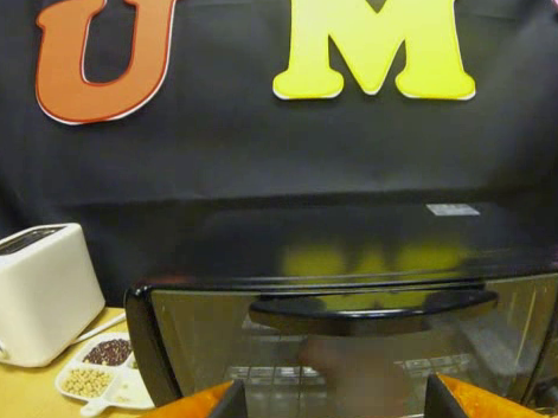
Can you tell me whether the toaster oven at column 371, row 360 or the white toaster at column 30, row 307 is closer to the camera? the toaster oven
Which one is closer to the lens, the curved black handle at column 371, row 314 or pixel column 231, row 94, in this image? the curved black handle at column 371, row 314
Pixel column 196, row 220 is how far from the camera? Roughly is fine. around 0.59 m
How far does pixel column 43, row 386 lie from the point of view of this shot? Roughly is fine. around 0.35 m
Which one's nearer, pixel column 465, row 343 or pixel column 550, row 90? pixel column 465, row 343
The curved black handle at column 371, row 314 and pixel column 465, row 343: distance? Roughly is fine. around 0.08 m
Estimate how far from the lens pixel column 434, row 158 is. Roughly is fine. around 0.56 m
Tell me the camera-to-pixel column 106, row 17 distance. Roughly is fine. around 0.56 m
